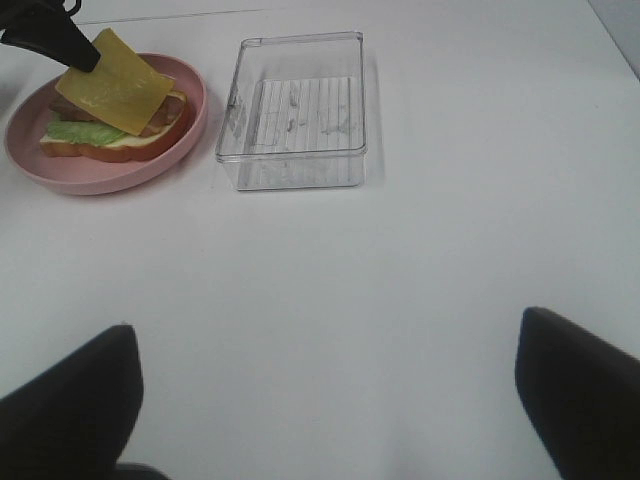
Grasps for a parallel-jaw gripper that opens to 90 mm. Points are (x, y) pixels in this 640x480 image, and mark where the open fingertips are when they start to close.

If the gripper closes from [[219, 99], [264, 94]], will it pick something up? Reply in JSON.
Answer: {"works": true}

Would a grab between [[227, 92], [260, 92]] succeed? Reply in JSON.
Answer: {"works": true}

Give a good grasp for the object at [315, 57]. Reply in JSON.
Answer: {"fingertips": [[209, 131], [263, 127]]}

